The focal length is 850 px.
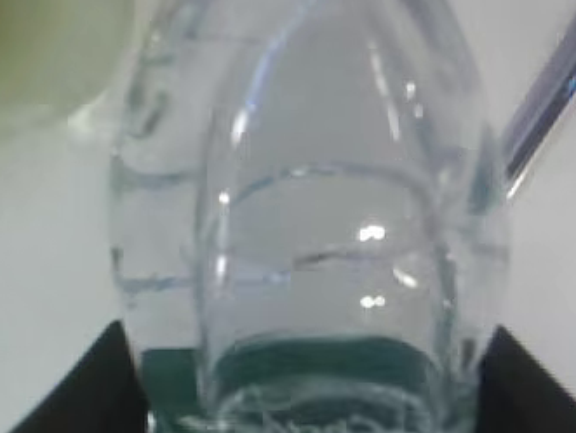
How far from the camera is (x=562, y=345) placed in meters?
0.253

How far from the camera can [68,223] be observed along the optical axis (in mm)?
233

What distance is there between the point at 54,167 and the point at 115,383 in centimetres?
14.0

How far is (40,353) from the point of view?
237mm

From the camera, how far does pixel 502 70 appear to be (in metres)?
0.239

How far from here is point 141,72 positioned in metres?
0.228

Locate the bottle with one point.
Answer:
[307, 207]

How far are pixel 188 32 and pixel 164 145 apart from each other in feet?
0.103

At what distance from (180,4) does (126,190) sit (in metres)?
0.052

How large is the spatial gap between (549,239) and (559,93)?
0.138ft

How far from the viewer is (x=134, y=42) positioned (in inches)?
8.94

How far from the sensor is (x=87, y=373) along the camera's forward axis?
103 mm

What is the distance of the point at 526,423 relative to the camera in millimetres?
91

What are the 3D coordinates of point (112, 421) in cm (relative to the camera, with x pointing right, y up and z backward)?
(-1.9, -2.3, -9.7)

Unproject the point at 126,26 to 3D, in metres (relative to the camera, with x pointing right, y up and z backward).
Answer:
(-0.043, 0.051, -0.226)

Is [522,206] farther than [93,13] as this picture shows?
Yes
